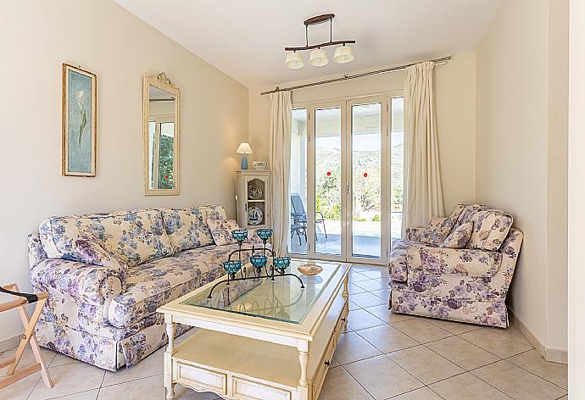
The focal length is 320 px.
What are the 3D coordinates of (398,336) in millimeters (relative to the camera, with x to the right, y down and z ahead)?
(779, 1010, 2385)

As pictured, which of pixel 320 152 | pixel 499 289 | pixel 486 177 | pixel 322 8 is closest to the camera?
pixel 499 289

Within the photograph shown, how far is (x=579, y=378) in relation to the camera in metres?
0.93

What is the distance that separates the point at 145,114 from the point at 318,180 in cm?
257

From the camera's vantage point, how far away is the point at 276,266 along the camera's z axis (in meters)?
2.22

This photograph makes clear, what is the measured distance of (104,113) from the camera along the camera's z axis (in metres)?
2.86

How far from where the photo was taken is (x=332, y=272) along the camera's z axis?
7.68ft

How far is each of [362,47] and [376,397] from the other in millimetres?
3572

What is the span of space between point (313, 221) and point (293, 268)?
252 centimetres

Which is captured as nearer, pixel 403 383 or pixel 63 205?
pixel 403 383

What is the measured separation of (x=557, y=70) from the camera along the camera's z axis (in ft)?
6.67

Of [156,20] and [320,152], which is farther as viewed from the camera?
[320,152]

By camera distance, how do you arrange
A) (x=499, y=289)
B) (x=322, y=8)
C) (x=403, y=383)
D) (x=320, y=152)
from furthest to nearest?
(x=320, y=152), (x=322, y=8), (x=499, y=289), (x=403, y=383)

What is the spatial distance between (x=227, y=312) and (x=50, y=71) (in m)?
2.28

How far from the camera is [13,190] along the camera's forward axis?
2.20 meters

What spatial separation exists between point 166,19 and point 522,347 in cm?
407

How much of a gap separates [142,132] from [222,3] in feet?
4.72

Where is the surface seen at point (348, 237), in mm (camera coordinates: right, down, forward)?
(829, 555, 4754)

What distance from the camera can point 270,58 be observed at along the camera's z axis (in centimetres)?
414

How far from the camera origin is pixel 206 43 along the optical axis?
12.2 feet

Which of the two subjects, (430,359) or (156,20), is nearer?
(430,359)

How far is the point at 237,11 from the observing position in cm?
303

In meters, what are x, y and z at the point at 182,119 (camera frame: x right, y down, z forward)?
(-1.29, -0.94, 3.81)
